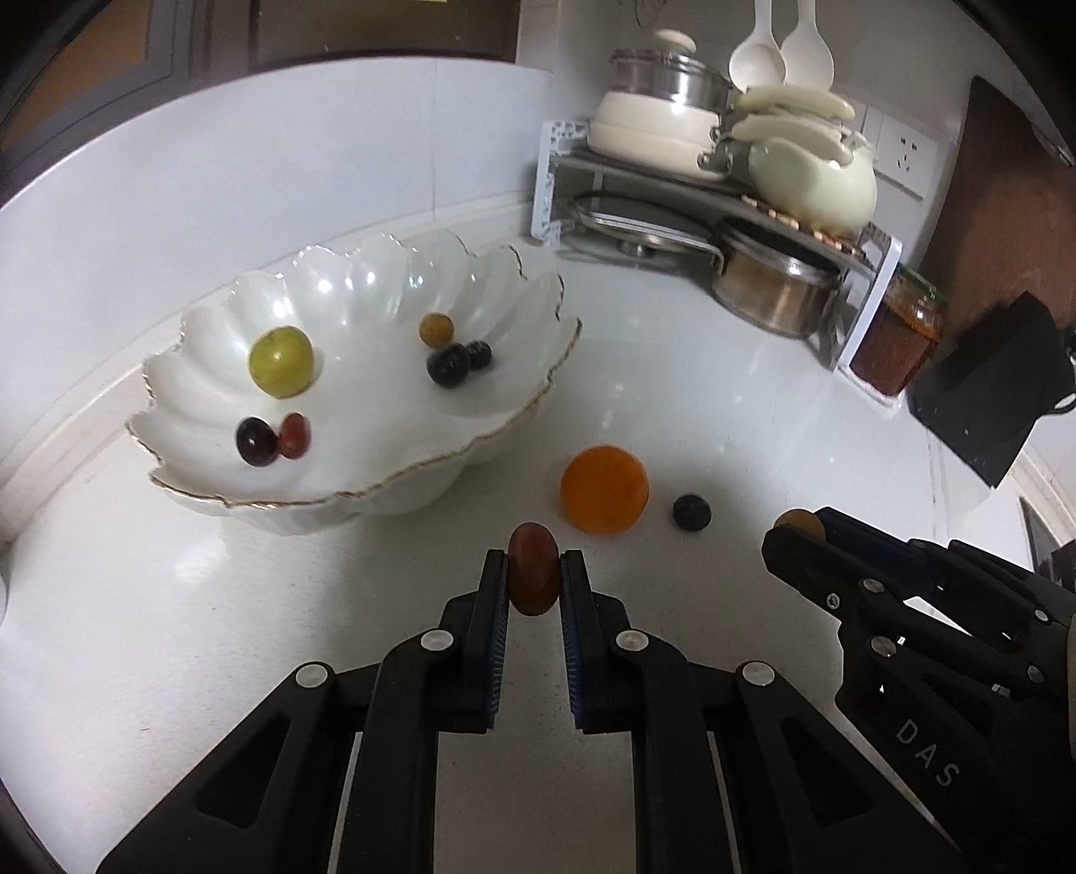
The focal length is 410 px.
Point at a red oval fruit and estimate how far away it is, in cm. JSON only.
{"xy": [532, 547], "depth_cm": 12.3}
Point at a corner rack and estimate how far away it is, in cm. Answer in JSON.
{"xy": [562, 150], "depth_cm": 38.9}
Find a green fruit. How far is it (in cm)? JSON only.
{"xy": [282, 356], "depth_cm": 22.6}
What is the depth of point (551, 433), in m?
0.262
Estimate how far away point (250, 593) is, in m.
0.169
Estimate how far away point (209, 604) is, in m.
0.160
